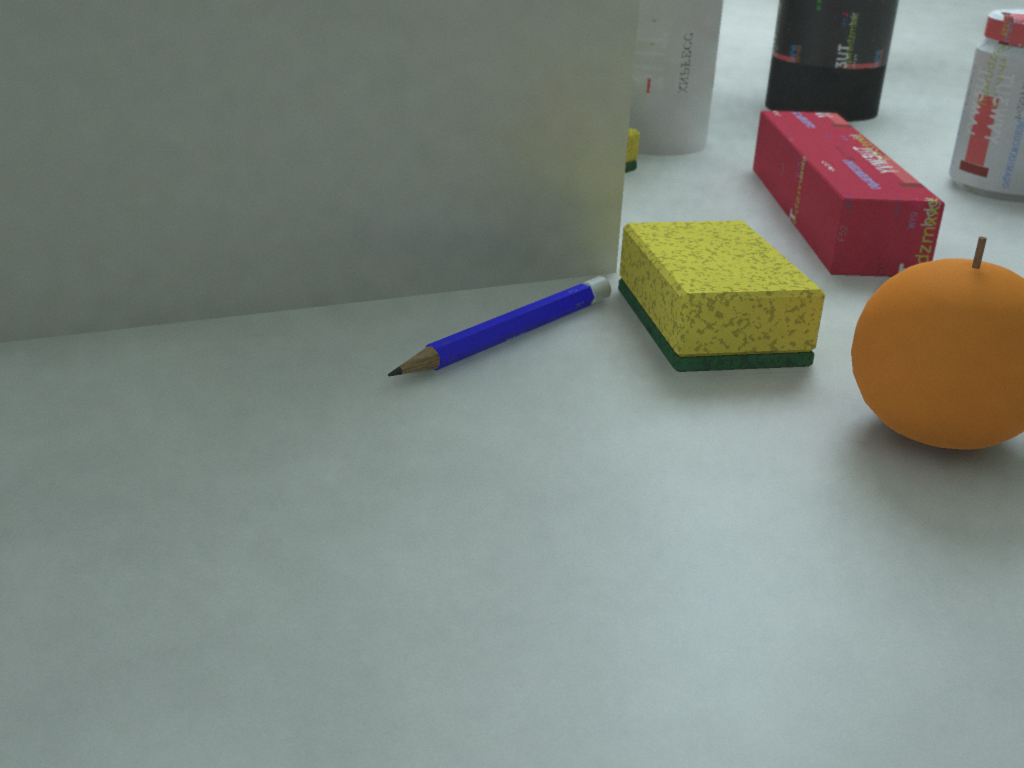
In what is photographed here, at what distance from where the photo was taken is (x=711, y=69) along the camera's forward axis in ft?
2.339

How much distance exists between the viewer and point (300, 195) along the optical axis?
0.443 meters

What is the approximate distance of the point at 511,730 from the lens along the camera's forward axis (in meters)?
0.248

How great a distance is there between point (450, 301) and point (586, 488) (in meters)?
0.160

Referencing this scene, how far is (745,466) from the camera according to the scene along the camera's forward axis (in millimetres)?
359

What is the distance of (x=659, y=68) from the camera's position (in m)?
0.695

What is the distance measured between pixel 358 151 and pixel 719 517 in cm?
21.7

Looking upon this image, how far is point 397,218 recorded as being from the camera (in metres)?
0.463

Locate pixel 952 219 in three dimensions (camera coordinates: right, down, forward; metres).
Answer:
(0.249, -0.093, 0.616)

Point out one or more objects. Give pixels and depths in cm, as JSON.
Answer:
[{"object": "pencil", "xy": [505, 327], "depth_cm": 43.5}]

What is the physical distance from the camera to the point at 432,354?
1.339 ft

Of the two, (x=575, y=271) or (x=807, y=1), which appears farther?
(x=807, y=1)

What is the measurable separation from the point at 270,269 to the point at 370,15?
110 mm

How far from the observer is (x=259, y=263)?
0.449m

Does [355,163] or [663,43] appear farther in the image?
[663,43]

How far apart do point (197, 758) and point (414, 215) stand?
0.277 metres

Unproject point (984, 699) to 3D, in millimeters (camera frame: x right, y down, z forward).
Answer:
(114, 76, 263)

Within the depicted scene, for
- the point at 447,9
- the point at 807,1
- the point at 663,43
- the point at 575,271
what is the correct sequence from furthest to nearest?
the point at 807,1 > the point at 663,43 > the point at 575,271 > the point at 447,9
